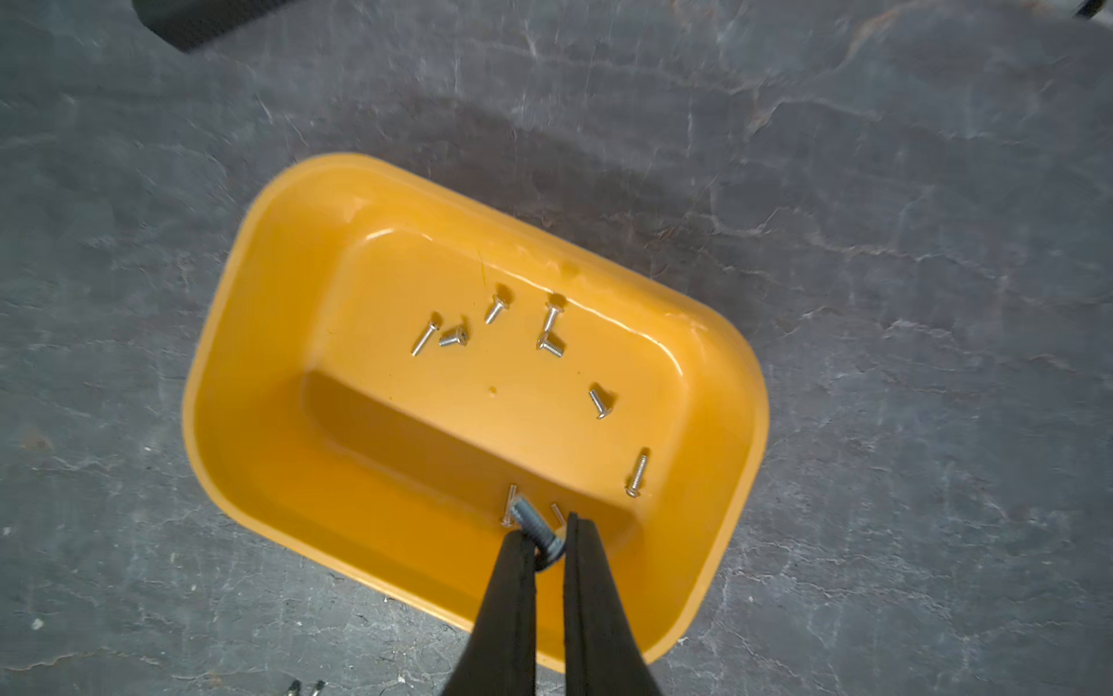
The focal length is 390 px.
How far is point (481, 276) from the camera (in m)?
0.230
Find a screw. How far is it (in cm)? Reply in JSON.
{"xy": [534, 521], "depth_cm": 8.9}
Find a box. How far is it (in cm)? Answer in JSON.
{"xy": [253, 391], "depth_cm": 20.5}
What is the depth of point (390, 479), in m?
0.234
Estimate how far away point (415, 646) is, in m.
0.244
